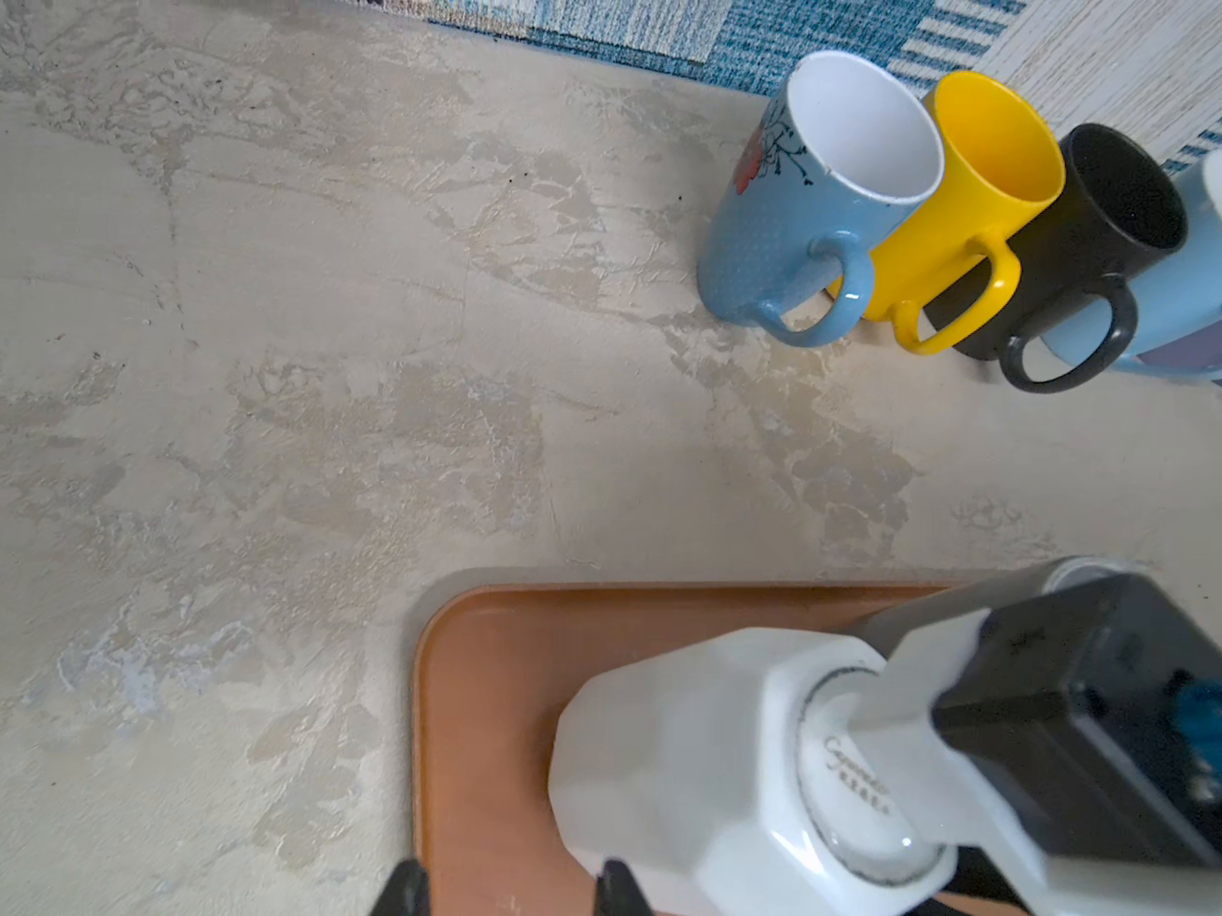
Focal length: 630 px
Operator: Locate the yellow mug @ column 1005, row 160 first; is the blue mug @ column 799, row 230 on its left or right side in the image?
a. right
b. left
Robot: b.
Operator: Can you confirm whether the blue mug @ column 799, row 230 is wider than 10 cm?
a. Yes
b. No
Robot: b.
